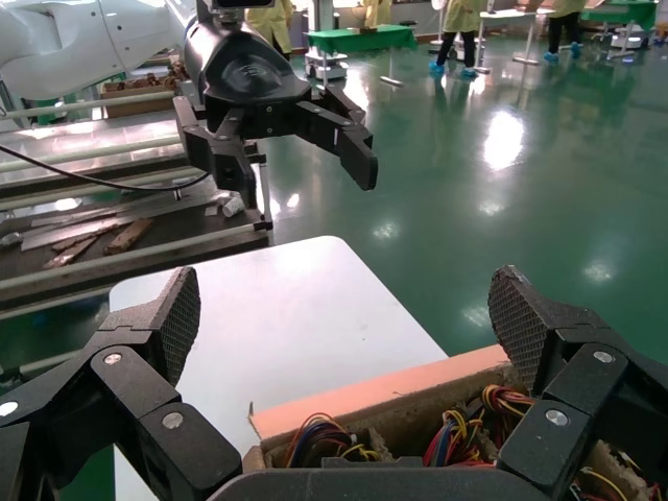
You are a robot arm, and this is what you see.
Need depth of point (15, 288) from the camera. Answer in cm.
135.5 centimeters or so.
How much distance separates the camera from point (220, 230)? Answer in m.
It's about 1.612 meters away.
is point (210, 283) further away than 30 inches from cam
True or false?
true
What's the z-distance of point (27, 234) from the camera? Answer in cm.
163.9 centimeters.
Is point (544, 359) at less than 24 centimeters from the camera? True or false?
true
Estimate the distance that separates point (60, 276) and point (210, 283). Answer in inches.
~30.0 inches
